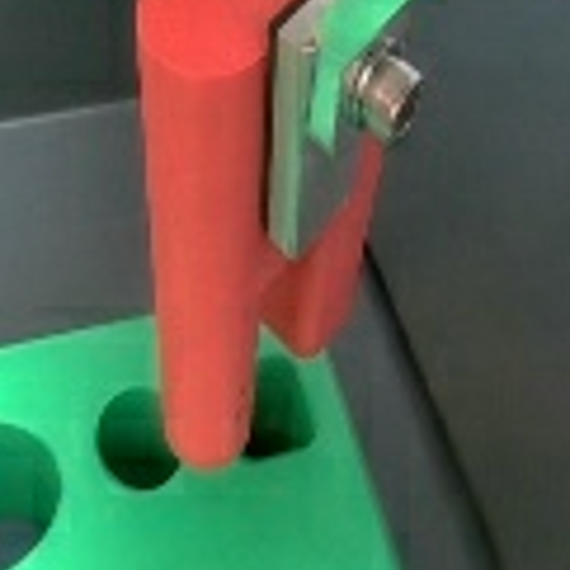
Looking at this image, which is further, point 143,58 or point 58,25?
point 58,25

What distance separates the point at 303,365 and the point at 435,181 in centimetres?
10.9

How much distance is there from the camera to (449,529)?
0.278m

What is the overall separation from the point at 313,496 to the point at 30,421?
0.086m

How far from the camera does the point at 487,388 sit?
284 millimetres

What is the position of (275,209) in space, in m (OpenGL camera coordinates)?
(-0.002, 0.010, -0.132)

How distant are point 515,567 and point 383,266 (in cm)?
10.7

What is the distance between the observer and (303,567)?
0.681 feet

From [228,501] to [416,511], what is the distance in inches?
3.74

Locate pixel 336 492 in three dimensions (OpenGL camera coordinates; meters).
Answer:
(0.015, -0.046, -0.221)

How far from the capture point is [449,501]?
0.931ft

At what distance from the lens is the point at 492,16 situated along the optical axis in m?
0.315

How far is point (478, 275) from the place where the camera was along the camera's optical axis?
0.296 metres

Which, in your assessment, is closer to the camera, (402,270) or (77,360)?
(77,360)

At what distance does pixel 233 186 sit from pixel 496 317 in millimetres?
186

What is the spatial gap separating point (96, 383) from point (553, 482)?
158 millimetres

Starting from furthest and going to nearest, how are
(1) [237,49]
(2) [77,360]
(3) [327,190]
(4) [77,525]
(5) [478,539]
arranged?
(5) [478,539] > (2) [77,360] > (4) [77,525] > (3) [327,190] > (1) [237,49]

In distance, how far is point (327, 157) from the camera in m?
0.131

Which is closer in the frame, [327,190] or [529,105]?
[327,190]

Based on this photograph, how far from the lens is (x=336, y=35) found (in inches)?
4.36

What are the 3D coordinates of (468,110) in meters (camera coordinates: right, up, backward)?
(0.075, 0.054, -0.313)

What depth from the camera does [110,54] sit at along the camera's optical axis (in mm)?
340

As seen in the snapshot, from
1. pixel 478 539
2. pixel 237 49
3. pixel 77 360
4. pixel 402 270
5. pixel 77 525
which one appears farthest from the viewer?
pixel 402 270
